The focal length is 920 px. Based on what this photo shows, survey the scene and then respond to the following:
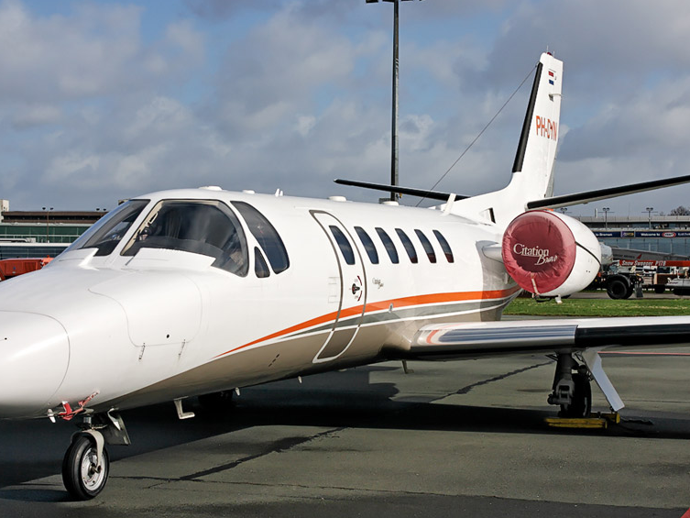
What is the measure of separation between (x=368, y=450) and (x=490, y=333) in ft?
7.73

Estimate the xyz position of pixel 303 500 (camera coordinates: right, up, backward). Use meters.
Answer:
(-0.32, -1.85, -7.07)

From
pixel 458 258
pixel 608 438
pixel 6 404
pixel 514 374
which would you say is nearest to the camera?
pixel 6 404

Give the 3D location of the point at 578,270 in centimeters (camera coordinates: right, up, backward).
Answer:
(313, -15, -1247)

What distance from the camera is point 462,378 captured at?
50.5 ft

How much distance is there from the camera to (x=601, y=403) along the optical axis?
1258cm

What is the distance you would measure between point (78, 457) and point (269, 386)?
24.8 feet

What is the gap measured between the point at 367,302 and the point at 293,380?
5235mm

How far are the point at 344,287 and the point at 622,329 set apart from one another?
124 inches

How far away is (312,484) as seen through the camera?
25.0 feet

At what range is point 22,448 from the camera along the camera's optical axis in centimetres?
900

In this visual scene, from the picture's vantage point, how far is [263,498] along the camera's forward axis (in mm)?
7105

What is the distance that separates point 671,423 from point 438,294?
123 inches

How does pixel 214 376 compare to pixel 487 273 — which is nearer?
pixel 214 376

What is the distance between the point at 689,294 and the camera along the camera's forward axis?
5191cm

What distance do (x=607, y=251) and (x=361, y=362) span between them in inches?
197

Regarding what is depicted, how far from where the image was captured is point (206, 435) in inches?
393

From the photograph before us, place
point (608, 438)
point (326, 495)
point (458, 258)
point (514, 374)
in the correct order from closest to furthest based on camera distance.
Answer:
point (326, 495)
point (608, 438)
point (458, 258)
point (514, 374)

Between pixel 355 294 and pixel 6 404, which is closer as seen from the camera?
pixel 6 404

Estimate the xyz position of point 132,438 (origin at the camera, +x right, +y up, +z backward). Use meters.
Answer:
(-2.23, -1.89, -9.61)

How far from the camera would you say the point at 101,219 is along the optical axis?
341 inches

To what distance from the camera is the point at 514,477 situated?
788 centimetres

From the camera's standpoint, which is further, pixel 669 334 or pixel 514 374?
pixel 514 374
